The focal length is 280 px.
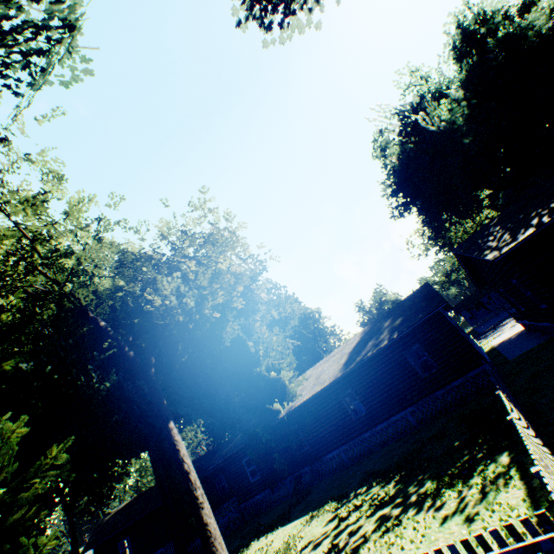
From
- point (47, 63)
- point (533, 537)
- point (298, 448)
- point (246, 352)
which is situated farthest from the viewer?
point (246, 352)

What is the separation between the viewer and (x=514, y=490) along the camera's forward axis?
614 cm

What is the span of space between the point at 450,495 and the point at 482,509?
1.45 m

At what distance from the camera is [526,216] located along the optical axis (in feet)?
37.8

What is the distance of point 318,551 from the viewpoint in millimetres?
9109

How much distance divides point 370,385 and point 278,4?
1930 cm

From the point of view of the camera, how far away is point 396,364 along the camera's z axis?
16406 mm

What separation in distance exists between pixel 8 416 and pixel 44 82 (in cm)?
1245

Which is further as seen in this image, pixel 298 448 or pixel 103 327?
pixel 298 448

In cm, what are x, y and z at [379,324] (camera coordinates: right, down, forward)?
(746, 343, 2016)

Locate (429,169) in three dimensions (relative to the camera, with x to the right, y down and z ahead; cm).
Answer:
(1564, -1103, 2836)

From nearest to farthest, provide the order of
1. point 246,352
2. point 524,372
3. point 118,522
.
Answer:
point 524,372 → point 246,352 → point 118,522

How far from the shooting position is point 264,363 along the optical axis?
21.7 meters

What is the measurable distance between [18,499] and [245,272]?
16341mm

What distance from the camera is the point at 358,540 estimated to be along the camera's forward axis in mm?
8227

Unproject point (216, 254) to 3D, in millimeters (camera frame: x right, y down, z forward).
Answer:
(-5847, -2229, 26922)

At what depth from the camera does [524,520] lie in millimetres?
3266

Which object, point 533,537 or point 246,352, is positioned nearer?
point 533,537

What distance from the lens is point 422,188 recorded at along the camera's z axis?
27344 millimetres

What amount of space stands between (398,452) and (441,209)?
2237 centimetres

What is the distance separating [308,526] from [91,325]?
61.4 ft

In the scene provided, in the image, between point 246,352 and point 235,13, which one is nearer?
point 235,13

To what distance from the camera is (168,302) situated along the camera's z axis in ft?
46.9
